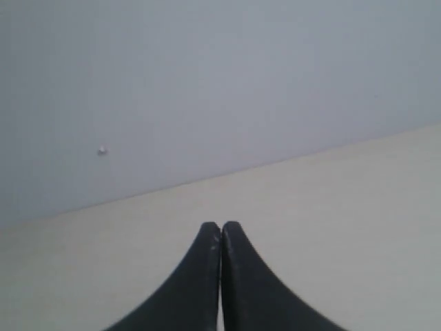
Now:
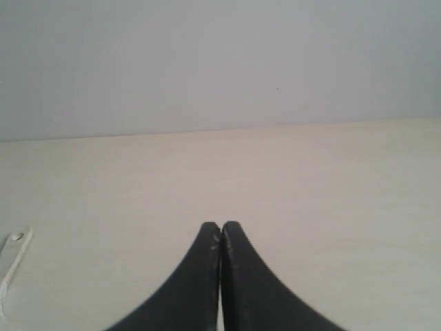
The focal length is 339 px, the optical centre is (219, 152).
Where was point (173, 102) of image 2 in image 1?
[270, 136]
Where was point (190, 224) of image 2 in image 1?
[319, 279]
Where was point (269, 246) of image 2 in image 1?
[419, 303]
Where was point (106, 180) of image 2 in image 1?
hidden
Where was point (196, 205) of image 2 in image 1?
[320, 254]
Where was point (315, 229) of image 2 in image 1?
out of view
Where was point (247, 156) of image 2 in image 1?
[364, 184]
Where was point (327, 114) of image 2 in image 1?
out of view
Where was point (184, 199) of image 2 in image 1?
[305, 247]
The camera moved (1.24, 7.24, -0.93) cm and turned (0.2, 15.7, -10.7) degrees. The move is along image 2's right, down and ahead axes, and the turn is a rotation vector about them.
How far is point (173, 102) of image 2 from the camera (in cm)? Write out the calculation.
Match in image 1: (270, 136)
Lens distortion: small
Without the rotation = (270, 136) rotated by (-0.2, -15.7, 10.7) degrees = (179, 138)
Parallax in y = 138 - 102 = 36 px
Pixels from centre = 138 - 152 = -14 px
Depth = (focal length * move down - pixels from centre * move ahead) / parallax = (339 * 7.24 - (-14) * (-0.93)) / 36 = (2454.36 - 13.02) / 36 = 2441.34 / 36 = 67.8 cm
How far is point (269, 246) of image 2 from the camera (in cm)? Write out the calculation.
Match in image 1: (419, 303)
Lens distortion: small
Without the rotation = (419, 303) rotated by (-0.2, -15.7, 10.7) degrees = (282, 312)
Parallax in y = 312 - 246 = 66 px
Pixels from centre = 312 - 152 = 160 px
Depth = (focal length * move down - pixels from centre * move ahead) / parallax = (339 * 7.24 - 160 * (-0.93)) / 66 = (2454.36 - (-148.8)) / 66 = 2603.16 / 66 = 39.4 cm
